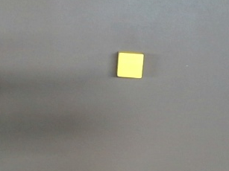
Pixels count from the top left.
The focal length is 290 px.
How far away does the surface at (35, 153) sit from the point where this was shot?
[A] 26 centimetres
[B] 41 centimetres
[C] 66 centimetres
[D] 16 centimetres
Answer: [C]
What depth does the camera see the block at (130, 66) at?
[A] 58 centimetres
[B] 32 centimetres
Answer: [A]
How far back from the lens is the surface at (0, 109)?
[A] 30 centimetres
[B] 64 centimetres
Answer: [B]
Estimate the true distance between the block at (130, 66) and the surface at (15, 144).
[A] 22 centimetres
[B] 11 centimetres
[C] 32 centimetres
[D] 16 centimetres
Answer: [C]
